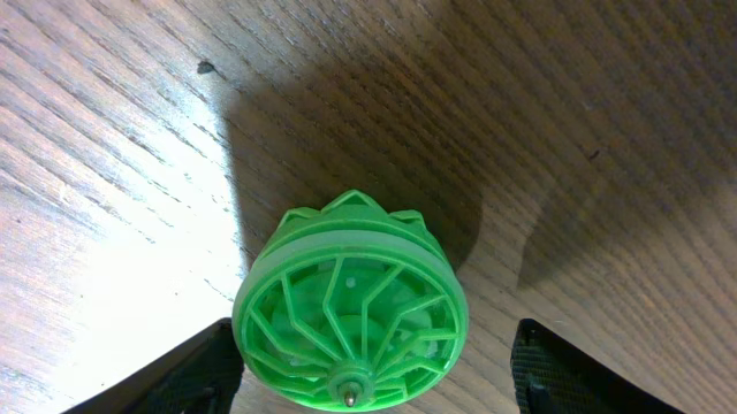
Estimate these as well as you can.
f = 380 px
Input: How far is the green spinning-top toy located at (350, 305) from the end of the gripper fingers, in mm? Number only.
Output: 23
